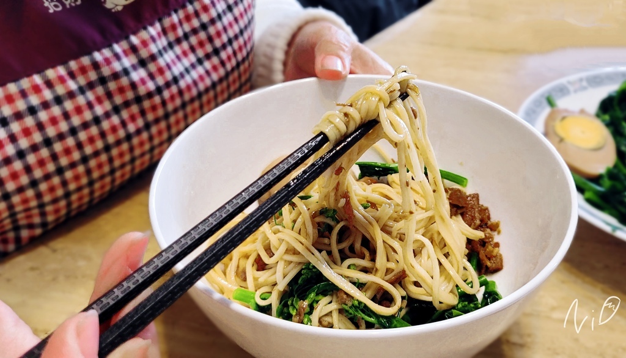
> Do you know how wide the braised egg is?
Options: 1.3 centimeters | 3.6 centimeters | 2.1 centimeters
3.6 centimeters
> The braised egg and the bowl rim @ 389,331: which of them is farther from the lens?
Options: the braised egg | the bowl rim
the braised egg
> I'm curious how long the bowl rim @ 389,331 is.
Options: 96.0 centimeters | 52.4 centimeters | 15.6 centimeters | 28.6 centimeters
15.6 centimeters
